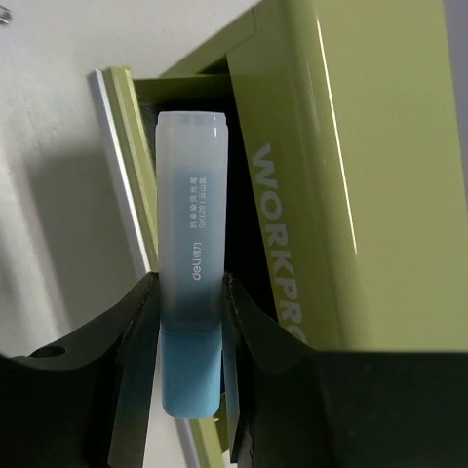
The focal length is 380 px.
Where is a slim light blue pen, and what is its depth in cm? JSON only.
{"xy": [3, 15], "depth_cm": 28.4}
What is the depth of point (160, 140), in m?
0.123
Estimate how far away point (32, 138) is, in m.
0.299
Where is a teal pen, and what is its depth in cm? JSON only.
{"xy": [191, 138], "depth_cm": 12.1}
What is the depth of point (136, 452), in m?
0.092
